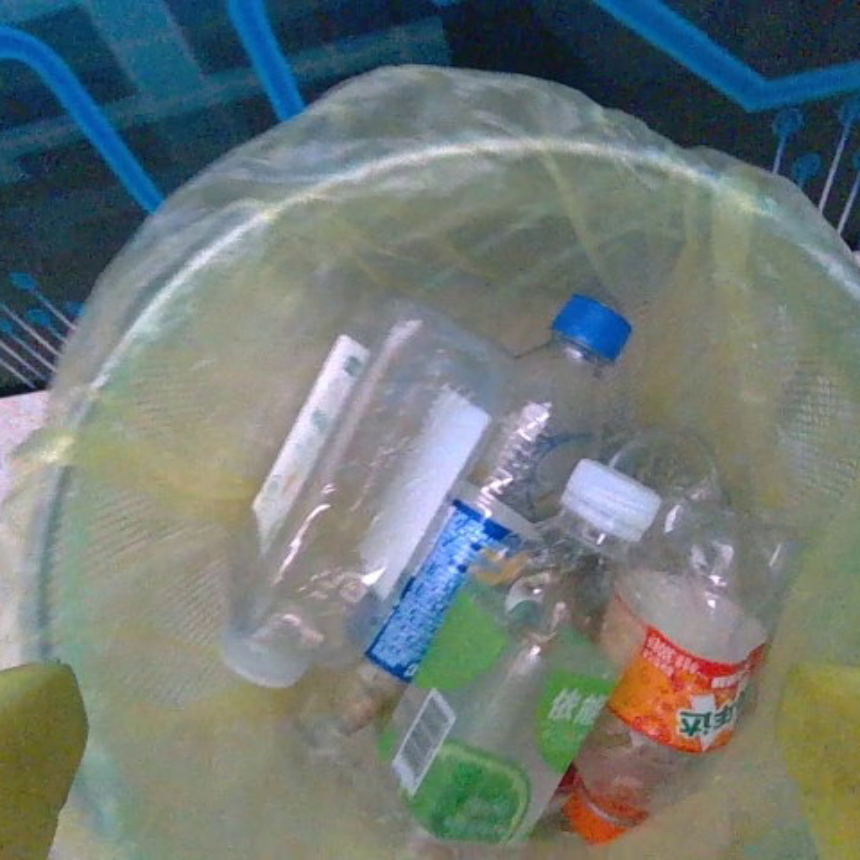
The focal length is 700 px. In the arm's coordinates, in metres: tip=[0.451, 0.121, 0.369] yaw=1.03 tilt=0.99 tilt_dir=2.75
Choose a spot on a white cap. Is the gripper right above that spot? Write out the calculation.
White cap: at (615, 502)
Where the gripper would land: (543, 779)
Offset right in the image ~ 0.035 m
Offset up in the image ~ 0.083 m
Image right, in the arm's axes = (cos(yaw), sin(yaw)) = (cos(1.03), sin(1.03)) = (0.515, 0.857)
Image up, in the arm's axes = (-sin(yaw), cos(yaw)) = (-0.857, 0.515)
Move = offset right * image right + offset up * image up = 0.035 * (0.515, 0.857) + 0.083 * (-0.857, 0.515) = (-0.053, 0.073) m
Target = tip + move = (0.451, 0.121) + (-0.053, 0.073) = (0.398, 0.194) m
Distance to move = sqrt((-0.053)**2 + 0.073**2) = 0.090 m
Lined up (within 0.02 m)? 0.090 >= 0.02, so no
